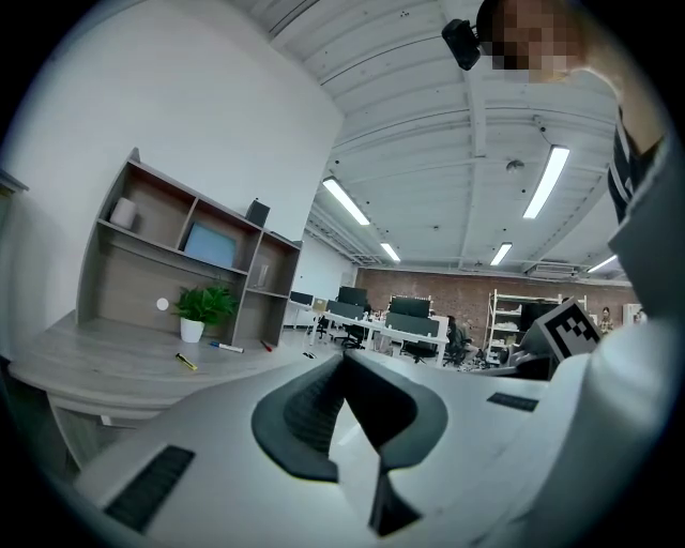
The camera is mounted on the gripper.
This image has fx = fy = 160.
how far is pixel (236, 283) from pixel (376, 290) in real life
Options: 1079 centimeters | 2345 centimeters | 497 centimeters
497 centimeters
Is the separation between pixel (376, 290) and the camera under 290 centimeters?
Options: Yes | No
No
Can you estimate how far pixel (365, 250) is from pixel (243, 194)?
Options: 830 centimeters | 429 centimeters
429 centimeters
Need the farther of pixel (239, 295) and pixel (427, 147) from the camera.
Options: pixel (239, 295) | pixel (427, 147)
pixel (427, 147)
